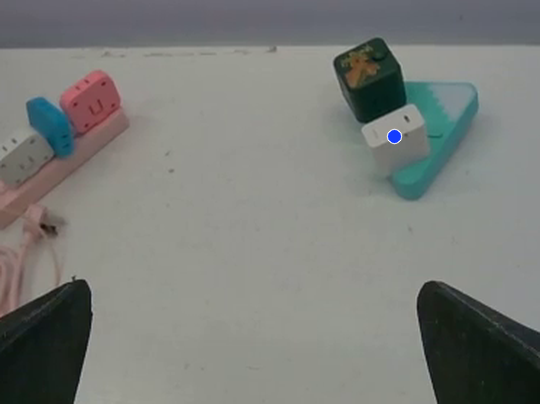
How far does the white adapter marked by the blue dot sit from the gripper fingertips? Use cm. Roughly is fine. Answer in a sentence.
From the fingertips, the distance to the white adapter marked by the blue dot comes to 41 centimetres.
